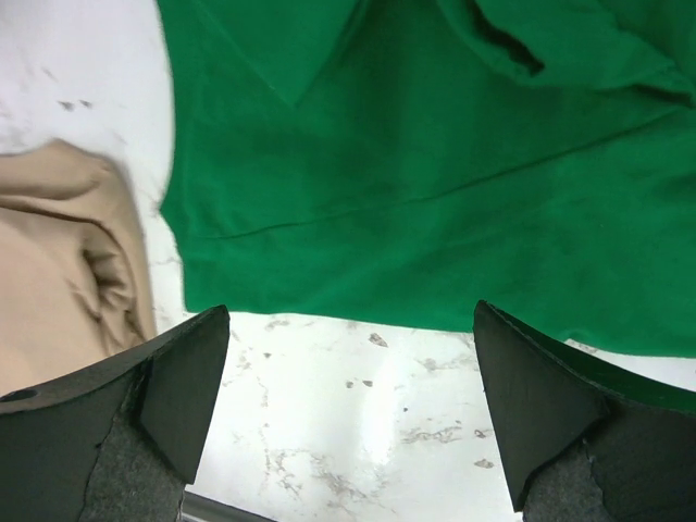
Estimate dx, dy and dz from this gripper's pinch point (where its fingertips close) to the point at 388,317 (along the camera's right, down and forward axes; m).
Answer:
(0.019, 0.009, 0.071)

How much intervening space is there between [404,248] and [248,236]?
80 millimetres

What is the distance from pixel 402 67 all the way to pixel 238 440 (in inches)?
11.01

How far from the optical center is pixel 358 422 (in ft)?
0.883

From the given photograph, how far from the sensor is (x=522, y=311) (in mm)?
198

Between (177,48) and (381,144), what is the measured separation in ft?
0.327

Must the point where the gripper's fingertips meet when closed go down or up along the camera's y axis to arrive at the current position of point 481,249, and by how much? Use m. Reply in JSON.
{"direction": "up", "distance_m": 0.024}

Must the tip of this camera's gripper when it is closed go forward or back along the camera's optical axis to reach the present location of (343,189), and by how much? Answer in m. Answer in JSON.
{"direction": "forward", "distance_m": 0.043}

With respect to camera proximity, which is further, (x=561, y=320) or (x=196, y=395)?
(x=561, y=320)

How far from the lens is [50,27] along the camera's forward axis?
20.3cm

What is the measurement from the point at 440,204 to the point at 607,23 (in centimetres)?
8.4

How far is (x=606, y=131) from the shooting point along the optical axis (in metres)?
0.155

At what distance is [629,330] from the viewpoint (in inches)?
7.29

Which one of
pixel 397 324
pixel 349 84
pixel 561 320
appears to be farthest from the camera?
pixel 397 324

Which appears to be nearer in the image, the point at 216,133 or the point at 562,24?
the point at 562,24

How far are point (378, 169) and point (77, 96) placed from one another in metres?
0.162

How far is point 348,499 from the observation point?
1.022ft

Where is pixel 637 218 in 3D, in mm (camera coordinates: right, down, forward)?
(110, -17, 164)

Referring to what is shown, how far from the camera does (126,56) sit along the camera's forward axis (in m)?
0.198

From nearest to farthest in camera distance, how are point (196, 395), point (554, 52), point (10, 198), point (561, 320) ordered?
point (196, 395)
point (554, 52)
point (561, 320)
point (10, 198)

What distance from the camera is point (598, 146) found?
15.8 cm

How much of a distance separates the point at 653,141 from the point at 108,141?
0.821 ft

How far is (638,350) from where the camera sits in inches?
7.38

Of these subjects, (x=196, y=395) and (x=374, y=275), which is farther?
(x=374, y=275)

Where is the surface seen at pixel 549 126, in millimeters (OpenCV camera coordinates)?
(74, -51, 159)

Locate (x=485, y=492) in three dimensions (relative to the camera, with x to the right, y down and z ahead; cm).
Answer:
(8.3, 14.4, 26.6)

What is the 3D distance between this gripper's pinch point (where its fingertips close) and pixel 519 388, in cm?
6.1
